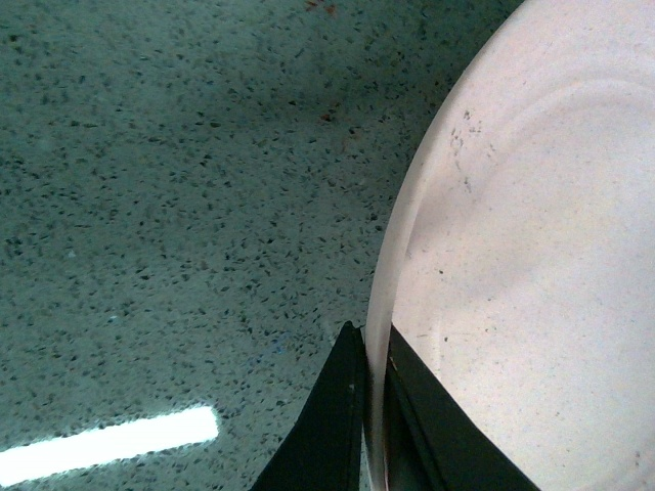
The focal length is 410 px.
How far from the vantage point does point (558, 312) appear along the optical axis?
5.49 inches

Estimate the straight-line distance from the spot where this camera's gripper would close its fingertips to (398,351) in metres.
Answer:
0.017

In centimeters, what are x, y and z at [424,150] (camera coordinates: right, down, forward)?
(1.9, -2.0, 8.1)

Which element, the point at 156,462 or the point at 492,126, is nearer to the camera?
the point at 492,126

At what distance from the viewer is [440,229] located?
11.6cm

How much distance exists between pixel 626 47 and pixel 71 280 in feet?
0.663

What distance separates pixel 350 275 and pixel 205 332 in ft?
0.200

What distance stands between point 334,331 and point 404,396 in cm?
9.3

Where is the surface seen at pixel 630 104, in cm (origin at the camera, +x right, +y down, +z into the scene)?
(10.1, -4.9, 13.5)

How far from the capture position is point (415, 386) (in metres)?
0.075

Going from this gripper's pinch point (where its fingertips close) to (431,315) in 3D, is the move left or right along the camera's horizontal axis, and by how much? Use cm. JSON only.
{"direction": "right", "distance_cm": 2.2}

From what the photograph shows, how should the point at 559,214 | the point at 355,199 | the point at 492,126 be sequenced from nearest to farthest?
the point at 492,126 < the point at 559,214 < the point at 355,199

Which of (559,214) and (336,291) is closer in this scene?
(559,214)

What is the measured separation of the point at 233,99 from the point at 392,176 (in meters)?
0.065

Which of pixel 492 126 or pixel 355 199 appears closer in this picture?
pixel 492 126

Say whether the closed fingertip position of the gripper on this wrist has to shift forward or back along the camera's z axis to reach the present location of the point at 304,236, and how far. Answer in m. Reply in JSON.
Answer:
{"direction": "forward", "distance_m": 0.056}

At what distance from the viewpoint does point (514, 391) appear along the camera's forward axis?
136 mm

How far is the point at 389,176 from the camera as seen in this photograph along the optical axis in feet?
0.516

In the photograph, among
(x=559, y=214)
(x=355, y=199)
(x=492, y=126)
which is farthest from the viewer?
(x=355, y=199)

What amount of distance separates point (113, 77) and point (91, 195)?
4.3 cm

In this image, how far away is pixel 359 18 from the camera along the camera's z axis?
0.489 ft

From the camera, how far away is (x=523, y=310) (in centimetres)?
13.4

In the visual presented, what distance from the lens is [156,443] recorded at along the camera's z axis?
0.163 meters

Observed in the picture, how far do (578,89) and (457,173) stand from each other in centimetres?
5.2

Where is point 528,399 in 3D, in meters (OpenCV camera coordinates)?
(0.069, 0.051, 0.139)

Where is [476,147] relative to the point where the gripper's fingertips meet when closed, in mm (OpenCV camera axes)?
(33, -50, 12)

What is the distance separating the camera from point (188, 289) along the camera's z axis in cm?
15.6
